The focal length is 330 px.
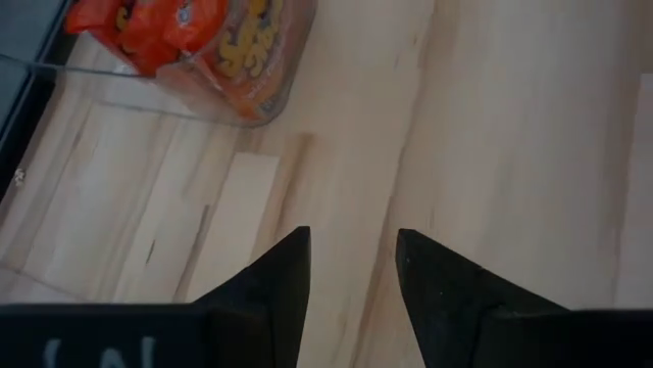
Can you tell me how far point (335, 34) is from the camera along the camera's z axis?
290 mm

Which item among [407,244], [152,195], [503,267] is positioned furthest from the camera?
[152,195]

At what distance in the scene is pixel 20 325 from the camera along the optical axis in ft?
0.11

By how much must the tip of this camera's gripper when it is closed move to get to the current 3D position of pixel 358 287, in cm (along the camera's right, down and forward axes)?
(1.1, 5.2, 12.3)

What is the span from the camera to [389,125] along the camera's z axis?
0.844 feet

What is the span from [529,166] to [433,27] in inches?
5.30

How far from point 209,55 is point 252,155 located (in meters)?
0.10

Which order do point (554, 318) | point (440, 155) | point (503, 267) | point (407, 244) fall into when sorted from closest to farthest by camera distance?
1. point (554, 318)
2. point (407, 244)
3. point (503, 267)
4. point (440, 155)

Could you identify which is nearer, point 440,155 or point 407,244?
point 407,244

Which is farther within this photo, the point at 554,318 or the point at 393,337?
the point at 393,337

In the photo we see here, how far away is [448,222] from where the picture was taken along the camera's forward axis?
0.753ft

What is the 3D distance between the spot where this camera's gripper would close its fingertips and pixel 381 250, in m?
0.13

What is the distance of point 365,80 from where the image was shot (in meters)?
0.27

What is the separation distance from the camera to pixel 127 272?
28.1 cm

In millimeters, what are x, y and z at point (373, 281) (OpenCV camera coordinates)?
(32, 66, 232)

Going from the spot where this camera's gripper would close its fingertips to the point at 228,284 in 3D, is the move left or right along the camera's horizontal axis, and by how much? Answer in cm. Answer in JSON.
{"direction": "left", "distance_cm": 3.0}

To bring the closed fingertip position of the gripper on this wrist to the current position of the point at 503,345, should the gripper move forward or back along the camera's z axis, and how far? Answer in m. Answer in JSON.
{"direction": "back", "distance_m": 0.056}

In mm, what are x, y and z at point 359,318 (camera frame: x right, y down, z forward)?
(21, 90, 228)

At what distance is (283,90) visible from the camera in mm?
277

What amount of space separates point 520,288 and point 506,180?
18.4 centimetres

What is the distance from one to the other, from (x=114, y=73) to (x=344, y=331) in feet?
1.11

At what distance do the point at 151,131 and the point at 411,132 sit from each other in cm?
24.0

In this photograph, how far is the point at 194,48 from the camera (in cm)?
18.6

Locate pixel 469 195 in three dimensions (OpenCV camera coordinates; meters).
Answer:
(0.099, 0.006, 0.230)

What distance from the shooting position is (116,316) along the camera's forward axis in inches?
1.38

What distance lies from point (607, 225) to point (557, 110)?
82 mm

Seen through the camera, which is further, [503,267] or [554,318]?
[503,267]
